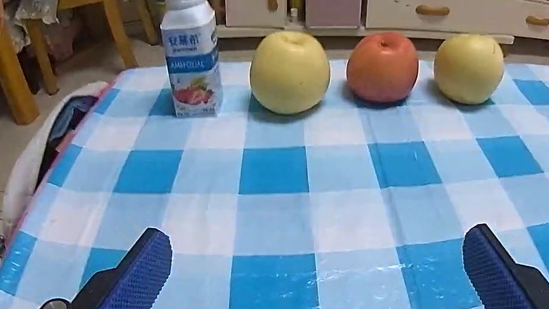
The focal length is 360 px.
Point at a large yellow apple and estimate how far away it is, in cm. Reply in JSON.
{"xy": [289, 75], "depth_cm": 32.5}
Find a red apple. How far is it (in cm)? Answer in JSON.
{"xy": [384, 62], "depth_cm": 35.0}
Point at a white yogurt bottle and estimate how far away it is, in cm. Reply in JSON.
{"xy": [188, 30], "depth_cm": 30.1}
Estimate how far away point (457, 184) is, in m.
0.29
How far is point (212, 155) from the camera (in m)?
0.31
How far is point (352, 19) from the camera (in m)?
1.38
